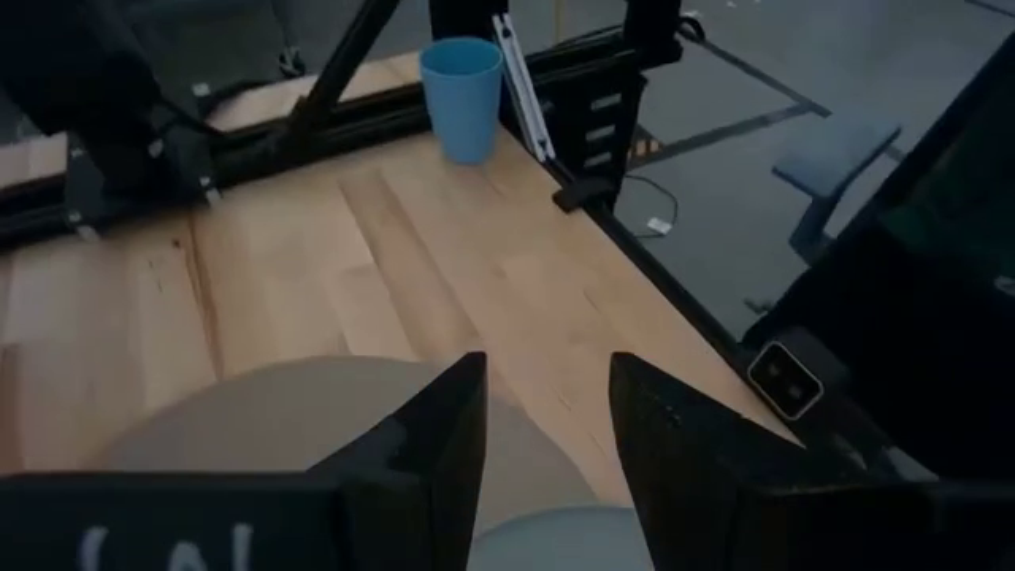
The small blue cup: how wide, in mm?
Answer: approx. 68 millimeters
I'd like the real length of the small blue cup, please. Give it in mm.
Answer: approx. 118 millimeters
